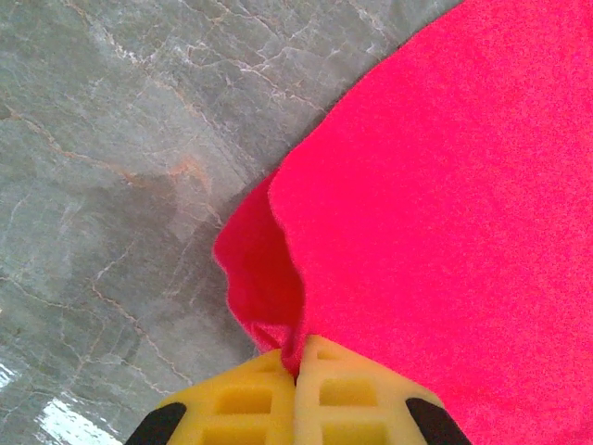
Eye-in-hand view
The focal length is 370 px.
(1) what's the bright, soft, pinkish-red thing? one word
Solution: Cloth
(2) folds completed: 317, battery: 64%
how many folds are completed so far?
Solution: 317 folds are completed so far.
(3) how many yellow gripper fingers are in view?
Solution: There are two yellow gripper fingers in view.
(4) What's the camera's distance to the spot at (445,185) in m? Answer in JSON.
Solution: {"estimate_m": 0.211}
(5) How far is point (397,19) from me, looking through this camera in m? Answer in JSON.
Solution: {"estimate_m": 0.199}
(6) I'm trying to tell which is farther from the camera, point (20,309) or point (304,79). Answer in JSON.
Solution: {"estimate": "point (304,79)"}
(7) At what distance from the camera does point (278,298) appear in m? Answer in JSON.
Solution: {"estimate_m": 0.171}
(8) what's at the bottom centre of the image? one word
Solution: Gripper
